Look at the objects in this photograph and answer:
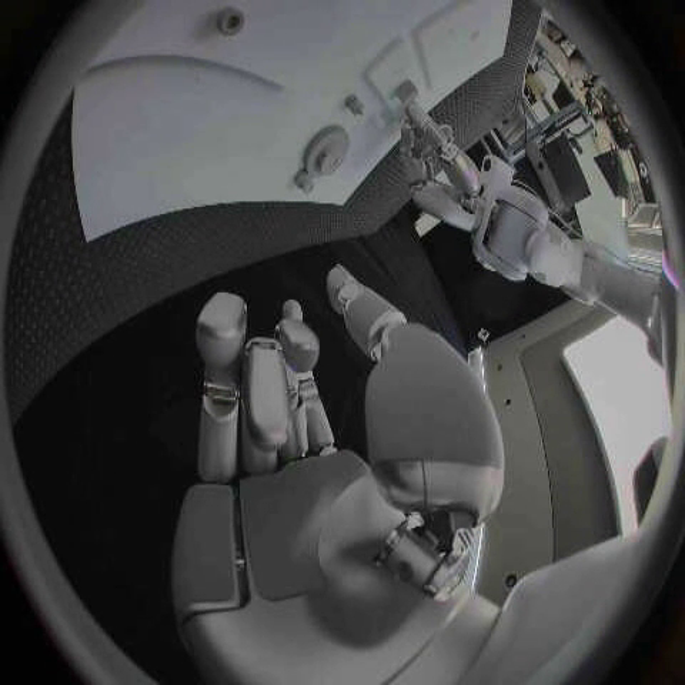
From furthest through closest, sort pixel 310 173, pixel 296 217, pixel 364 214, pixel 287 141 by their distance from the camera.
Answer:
pixel 364 214
pixel 296 217
pixel 310 173
pixel 287 141

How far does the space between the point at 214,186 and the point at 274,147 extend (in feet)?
0.214

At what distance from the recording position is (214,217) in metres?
0.170

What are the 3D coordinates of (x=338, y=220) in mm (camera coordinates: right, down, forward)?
(4, -234, 430)

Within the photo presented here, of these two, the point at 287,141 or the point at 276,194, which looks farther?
the point at 276,194

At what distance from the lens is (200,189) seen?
0.411ft

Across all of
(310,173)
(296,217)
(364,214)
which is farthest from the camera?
(364,214)

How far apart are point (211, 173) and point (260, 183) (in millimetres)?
63

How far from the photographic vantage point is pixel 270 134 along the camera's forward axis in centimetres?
12.9

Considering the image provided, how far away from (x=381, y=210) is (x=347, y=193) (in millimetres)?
286

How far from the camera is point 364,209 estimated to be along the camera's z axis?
0.467m

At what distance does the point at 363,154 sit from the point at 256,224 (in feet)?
0.602

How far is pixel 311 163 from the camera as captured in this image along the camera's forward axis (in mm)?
183

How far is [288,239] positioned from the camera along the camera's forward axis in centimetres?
34.7

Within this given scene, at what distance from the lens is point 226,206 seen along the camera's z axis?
6.68 inches

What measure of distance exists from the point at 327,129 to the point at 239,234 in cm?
15.7

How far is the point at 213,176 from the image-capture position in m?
0.125

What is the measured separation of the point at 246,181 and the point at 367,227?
0.560 metres

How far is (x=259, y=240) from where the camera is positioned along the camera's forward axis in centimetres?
27.7

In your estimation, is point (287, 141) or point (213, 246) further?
point (213, 246)

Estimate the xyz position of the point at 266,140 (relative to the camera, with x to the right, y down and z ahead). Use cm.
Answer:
(-6.5, -14.7, 13.2)

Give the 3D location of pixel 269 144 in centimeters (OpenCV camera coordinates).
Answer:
(-6.5, -14.9, 13.8)
